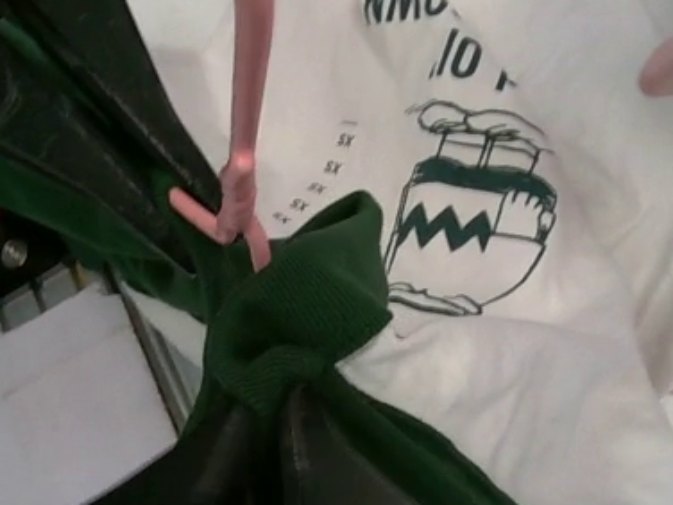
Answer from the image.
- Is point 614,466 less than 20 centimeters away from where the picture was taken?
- No
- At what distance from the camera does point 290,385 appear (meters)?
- 0.129 meters
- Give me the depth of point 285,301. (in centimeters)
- 13.7 centimeters
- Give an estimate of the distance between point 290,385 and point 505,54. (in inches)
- 13.9 inches
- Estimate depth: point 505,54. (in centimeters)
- 43.4 centimeters
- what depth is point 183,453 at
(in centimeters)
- 10.1 centimeters
